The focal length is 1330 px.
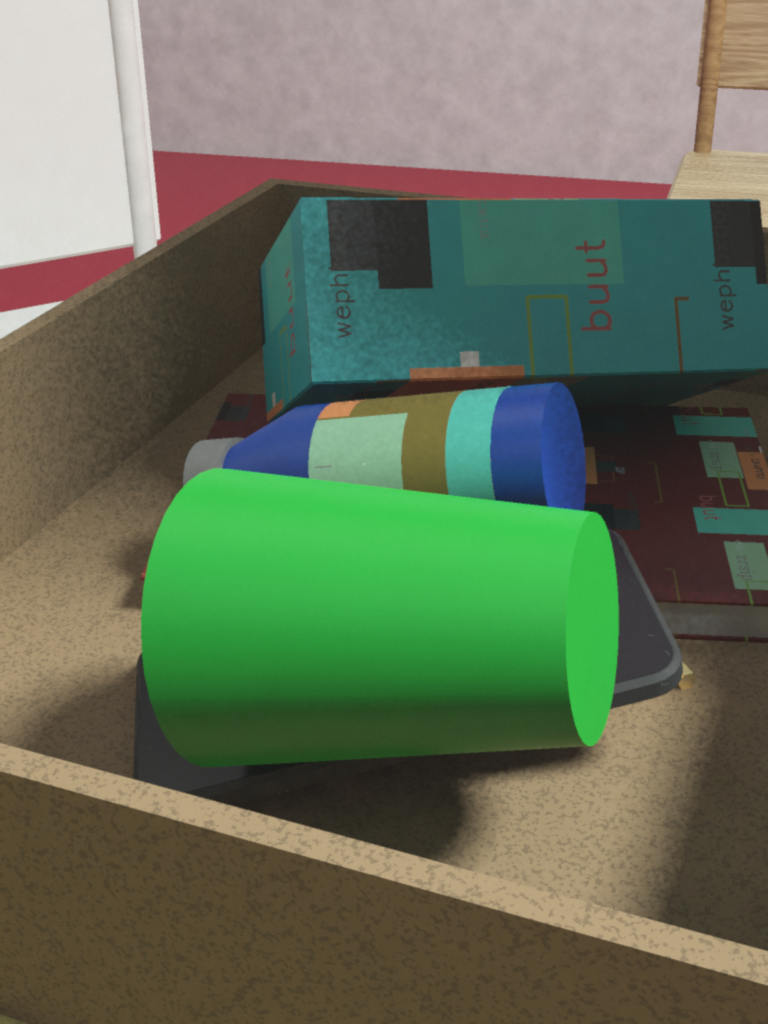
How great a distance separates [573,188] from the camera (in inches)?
142.25

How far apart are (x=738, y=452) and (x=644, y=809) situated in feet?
0.624

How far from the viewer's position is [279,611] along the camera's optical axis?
29.6 cm

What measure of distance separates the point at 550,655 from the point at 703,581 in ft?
0.515

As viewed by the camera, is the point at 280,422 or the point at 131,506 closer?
the point at 280,422

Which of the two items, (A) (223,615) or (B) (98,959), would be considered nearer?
(B) (98,959)

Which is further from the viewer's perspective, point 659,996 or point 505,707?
point 505,707

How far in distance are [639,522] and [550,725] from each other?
0.180 meters

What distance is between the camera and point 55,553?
1.542 feet

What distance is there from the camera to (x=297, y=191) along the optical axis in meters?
0.616

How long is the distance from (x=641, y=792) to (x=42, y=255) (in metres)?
1.322

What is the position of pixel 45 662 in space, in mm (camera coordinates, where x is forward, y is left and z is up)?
(413, 105, -47)

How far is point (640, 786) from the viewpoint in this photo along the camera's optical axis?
1.181 feet

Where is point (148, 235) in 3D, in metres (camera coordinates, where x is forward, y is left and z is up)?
(1.577, 0.279, 0.328)

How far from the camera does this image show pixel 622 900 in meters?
0.324

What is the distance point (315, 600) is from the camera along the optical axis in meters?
0.294

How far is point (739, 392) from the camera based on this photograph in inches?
22.91
